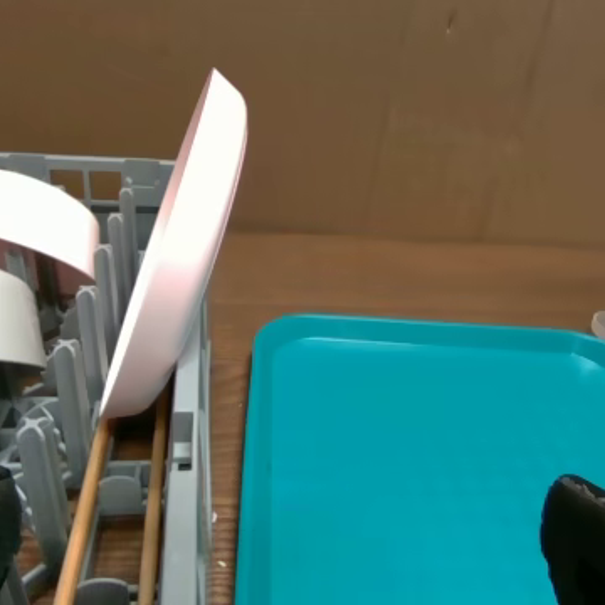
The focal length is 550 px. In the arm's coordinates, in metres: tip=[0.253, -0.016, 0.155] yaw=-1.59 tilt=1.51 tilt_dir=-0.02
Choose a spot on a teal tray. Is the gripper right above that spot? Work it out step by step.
Teal tray: at (422, 420)
Spot straight below the gripper: below the picture
Gap right in the picture ~ 0.108 m
Gap up in the picture ~ 0.212 m
Picture right, in the arm's axes = (cos(yaw), sin(yaw)) = (cos(-1.59), sin(-1.59)) = (-0.019, -1.000)
Picture up, in the arm's axes = (-sin(yaw), cos(yaw)) = (1.000, -0.019)
Move = gap right * picture right + gap up * picture up = 0.108 * (-0.019, -1.000) + 0.212 * (1.000, -0.019) = (0.210, -0.112) m
Target = tip + move = (0.253, -0.016) + (0.210, -0.112) = (0.463, -0.128) m
Length of the move = sqrt(0.210**2 + (-0.112)**2) = 0.238 m
Lined up (within 0.02 m)? 0.238 >= 0.02, so no
